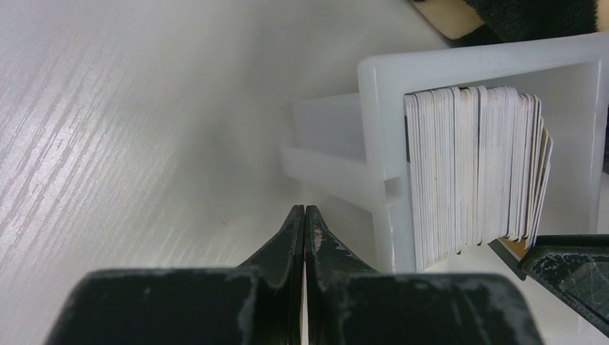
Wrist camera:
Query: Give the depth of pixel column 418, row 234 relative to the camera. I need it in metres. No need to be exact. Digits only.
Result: 0.09
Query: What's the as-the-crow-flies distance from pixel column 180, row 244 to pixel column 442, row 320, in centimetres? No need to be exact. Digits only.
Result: 13
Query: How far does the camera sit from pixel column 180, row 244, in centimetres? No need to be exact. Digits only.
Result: 14
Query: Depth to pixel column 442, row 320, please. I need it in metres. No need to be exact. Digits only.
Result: 0.03
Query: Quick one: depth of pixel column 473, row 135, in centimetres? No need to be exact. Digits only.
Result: 9
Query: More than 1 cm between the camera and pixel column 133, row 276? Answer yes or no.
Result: yes
